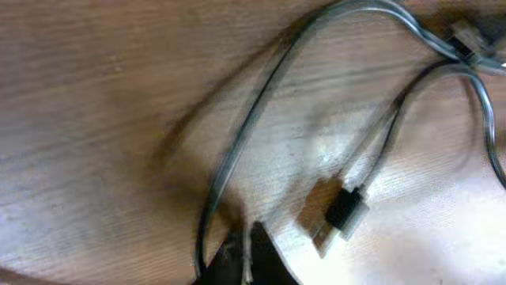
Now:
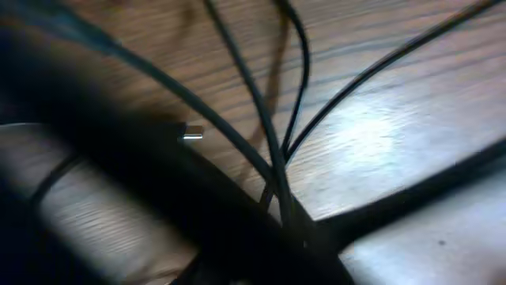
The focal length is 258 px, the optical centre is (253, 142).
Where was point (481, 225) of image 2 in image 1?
[471, 257]
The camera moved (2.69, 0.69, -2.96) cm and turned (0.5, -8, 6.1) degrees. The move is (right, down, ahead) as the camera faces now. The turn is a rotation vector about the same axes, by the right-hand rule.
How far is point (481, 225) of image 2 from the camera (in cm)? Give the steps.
Same point in image 1: (471, 257)
Lens distortion: small
Without the rotation = (471, 257) rotated by (-0.5, 8, -6.1) degrees = (556, 248)
Disparity in x = 556 - 481 = 75 px
Pixels from centre = 556 - 253 = 303 px
Depth = (focal length · move right - pixels from centre · move ahead) / disparity = (258 · 2.69 - 303 · (-2.96)) / 75 = (694.02 - (-896.88)) / 75 = 1590.9 / 75 = 21.2 cm
